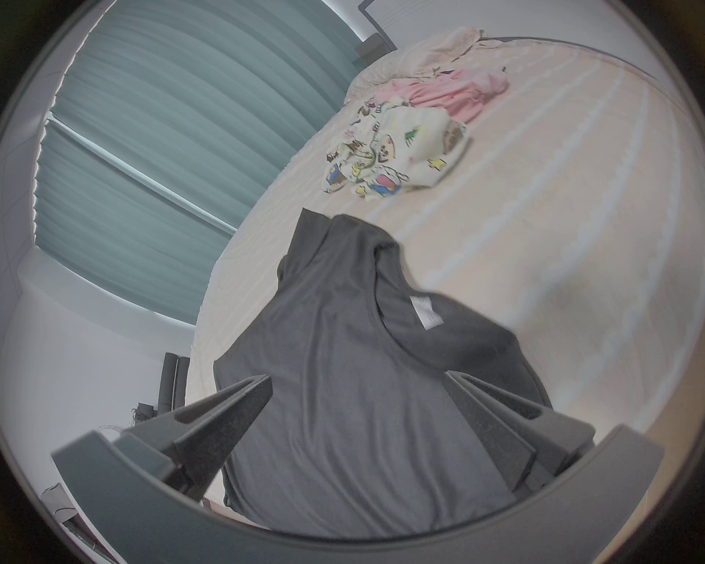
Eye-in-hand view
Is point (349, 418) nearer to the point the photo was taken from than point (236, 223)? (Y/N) Y.
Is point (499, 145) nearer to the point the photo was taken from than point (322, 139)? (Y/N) Y.
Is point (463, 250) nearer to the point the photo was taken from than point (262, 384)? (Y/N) N.
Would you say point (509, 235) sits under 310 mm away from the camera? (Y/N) Y.
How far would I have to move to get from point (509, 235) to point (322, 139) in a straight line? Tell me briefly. 897 mm
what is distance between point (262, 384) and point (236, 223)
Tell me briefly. approx 1763 mm
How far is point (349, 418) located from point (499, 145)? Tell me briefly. Looks like 384 mm.
